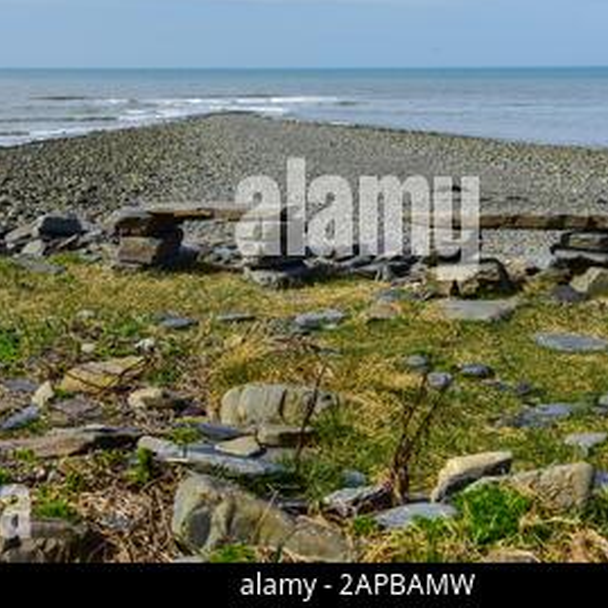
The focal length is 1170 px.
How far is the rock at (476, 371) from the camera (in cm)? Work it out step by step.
Edges: (457, 371), (494, 371)
Real size: about 29.0 cm
Size in pixels = 494 - 457 = 37 px
Depth = focal length * real size / size in pixels = 1170 * 29.0 / 37 = 917.0 cm
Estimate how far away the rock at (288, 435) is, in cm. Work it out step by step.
Edges: (255, 435), (314, 435)
Real size: about 37.1 cm
Size in pixels = 314 - 255 = 59 px
Depth = focal length * real size / size in pixels = 1170 * 37.1 / 59 = 735.7 cm
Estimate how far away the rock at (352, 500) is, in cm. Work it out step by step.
Edges: (322, 505), (391, 498)
Real size: about 35.3 cm
Size in pixels = sqrt((391 - 322)^2 + (505 - 498)^2) = 69 px
Depth = focal length * real size / size in pixels = 1170 * 35.3 / 69 = 598.6 cm
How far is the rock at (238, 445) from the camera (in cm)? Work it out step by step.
Edges: (214, 446), (262, 446)
Real size: about 29.0 cm
Size in pixels = 262 - 214 = 48 px
Depth = focal length * real size / size in pixels = 1170 * 29.0 / 48 = 706.9 cm
